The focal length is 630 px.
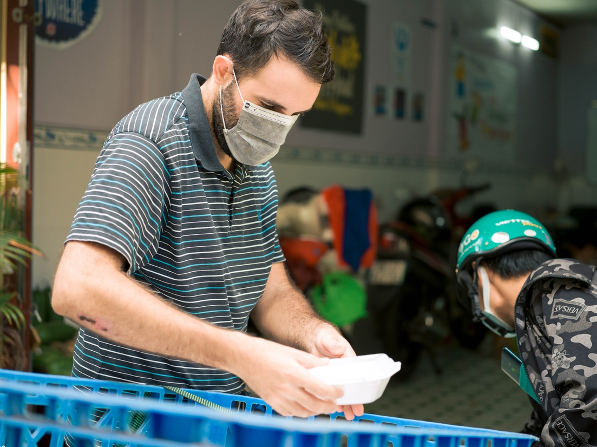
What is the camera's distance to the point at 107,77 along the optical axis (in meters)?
3.39

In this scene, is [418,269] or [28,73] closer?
[28,73]

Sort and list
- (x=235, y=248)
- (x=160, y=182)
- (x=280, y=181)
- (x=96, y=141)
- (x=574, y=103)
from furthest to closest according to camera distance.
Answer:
(x=574, y=103), (x=280, y=181), (x=96, y=141), (x=235, y=248), (x=160, y=182)

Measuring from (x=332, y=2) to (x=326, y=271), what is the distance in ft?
7.34

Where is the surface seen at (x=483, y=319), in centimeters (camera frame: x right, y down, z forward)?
(52, 27, 176)

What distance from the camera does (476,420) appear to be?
4137 millimetres

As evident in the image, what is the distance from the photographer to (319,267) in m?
4.11

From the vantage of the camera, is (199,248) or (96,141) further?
(96,141)

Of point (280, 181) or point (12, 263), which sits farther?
point (280, 181)

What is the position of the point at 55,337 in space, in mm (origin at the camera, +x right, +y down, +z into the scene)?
(-1205, 565, 3135)

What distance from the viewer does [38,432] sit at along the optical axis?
102cm

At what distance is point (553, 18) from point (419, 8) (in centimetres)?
429

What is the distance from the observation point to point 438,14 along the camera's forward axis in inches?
254

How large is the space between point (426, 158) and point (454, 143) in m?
0.62

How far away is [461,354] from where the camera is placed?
6002 mm

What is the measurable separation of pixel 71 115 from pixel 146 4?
0.72 metres

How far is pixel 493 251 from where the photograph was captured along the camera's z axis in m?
1.63

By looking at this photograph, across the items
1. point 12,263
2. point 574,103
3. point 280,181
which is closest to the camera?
point 12,263

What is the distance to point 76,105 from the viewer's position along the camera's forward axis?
10.7ft

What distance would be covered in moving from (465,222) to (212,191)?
16.2 feet

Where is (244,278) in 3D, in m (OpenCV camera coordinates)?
(-0.12, 0.12, 1.40)

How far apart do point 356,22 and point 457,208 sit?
2.90 meters

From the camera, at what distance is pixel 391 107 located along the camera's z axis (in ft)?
19.4
